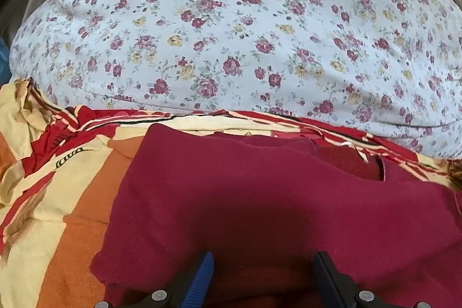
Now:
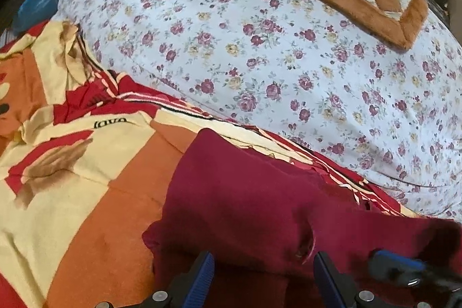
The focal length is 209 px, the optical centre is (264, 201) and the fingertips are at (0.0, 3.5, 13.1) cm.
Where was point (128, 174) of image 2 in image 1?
[83, 204]
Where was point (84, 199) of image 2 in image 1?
[47, 243]
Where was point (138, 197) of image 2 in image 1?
[92, 225]
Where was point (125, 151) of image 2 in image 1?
[82, 180]
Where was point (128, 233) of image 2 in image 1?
[84, 268]
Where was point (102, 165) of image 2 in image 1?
[59, 203]
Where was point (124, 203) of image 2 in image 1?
[80, 235]
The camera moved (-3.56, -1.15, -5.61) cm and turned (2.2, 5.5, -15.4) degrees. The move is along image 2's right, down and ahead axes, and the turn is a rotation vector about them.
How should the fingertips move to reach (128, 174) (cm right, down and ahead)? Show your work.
In image 1: (83, 204)
Lens distortion: too large to triangulate
Depth ≈ 17.9 cm
Right of the camera ≈ -13.9 cm
Down from the camera ≈ -2.7 cm
Offset = (right, down, depth) - fingertips = (-13.9, -2.7, 17.9) - (0.0, 3.5, 13.1) = (-13.9, -6.2, 4.8) cm
Between the fingers? no
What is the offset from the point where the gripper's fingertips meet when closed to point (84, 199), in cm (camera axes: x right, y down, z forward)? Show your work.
In image 1: (47, 243)
Lens distortion: too large to triangulate
Depth ≈ 13.7 cm
Right of the camera ≈ -16.3 cm
Down from the camera ≈ -0.1 cm
Offset = (right, down, depth) - fingertips = (-16.3, -0.1, 13.7) - (0.0, 3.5, 13.1) = (-16.3, -3.6, 0.6) cm
Between the fingers? no
